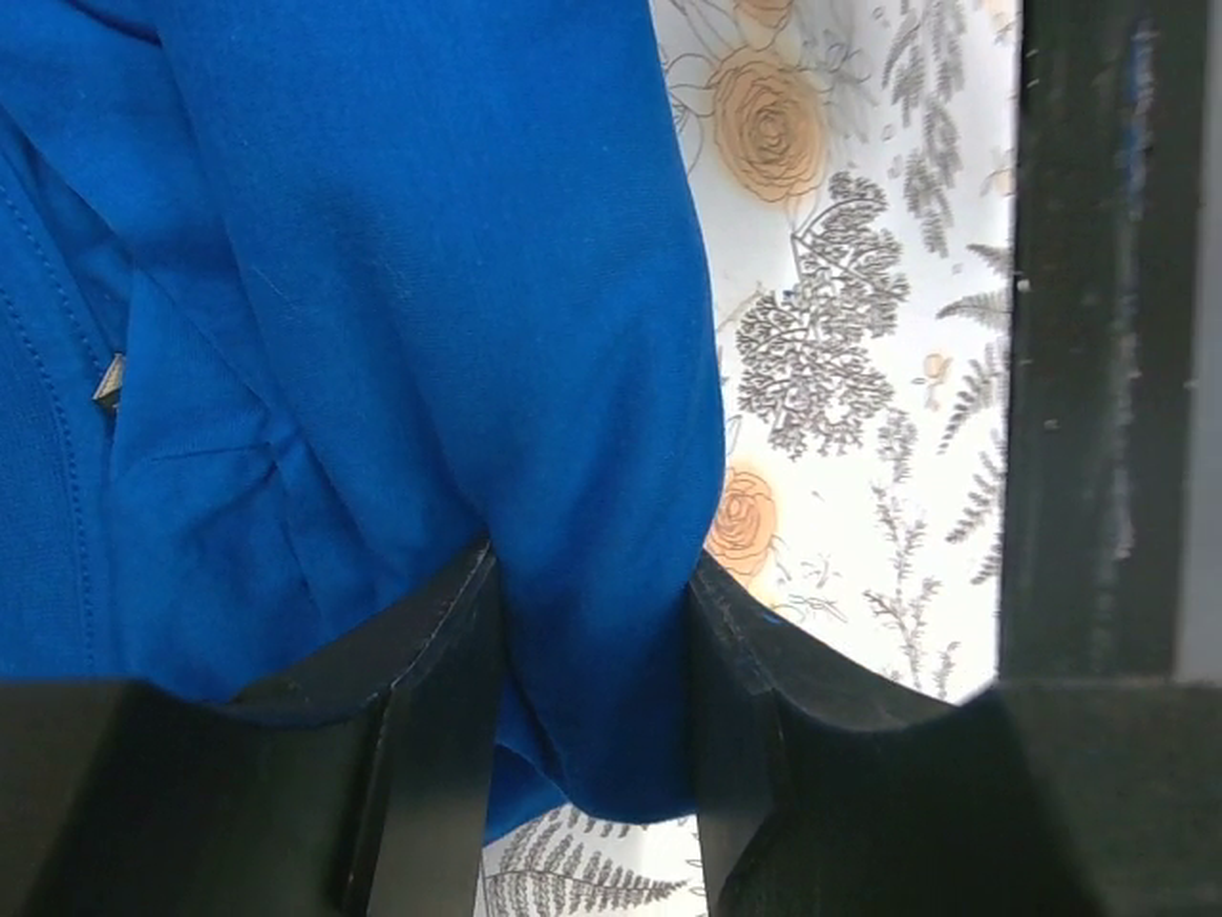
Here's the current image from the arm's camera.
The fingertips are 1 inch off the tabletop.
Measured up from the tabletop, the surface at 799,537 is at 0 inches.
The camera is 6 inches above the tabletop.
